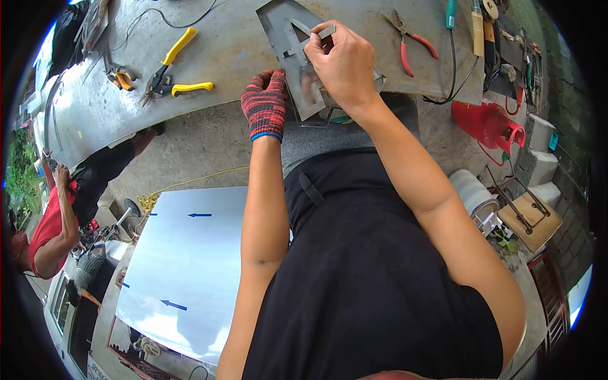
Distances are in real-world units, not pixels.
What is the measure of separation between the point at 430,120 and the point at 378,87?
42.01 inches

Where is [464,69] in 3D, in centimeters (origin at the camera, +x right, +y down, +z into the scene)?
(39.3, -29.3, 28.6)

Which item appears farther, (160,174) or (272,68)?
(160,174)

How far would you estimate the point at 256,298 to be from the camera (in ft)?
0.79

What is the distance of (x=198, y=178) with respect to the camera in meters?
1.39

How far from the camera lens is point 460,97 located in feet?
1.08

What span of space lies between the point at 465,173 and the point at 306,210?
65.69 inches

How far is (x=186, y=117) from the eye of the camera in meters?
1.10

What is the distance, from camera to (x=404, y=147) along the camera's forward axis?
9.71 inches

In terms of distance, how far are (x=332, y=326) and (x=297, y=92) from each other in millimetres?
399

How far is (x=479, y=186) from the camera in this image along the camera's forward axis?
1137 mm

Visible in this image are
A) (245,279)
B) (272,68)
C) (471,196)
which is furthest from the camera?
(471,196)

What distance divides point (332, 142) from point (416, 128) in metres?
0.25

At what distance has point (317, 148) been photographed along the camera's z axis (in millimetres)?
477

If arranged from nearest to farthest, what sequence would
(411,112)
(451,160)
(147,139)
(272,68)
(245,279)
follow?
(245,279) → (272,68) → (411,112) → (147,139) → (451,160)

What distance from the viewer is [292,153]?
484 mm

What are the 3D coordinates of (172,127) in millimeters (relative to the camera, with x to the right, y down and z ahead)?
(-982, -450, 1143)

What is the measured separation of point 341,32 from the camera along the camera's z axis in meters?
0.18

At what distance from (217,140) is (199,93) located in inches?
37.00

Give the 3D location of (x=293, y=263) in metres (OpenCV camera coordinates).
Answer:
(-0.017, 0.111, 0.275)

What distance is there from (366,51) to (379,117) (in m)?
0.09

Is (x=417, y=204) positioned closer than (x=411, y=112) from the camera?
Yes

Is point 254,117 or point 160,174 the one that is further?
point 160,174
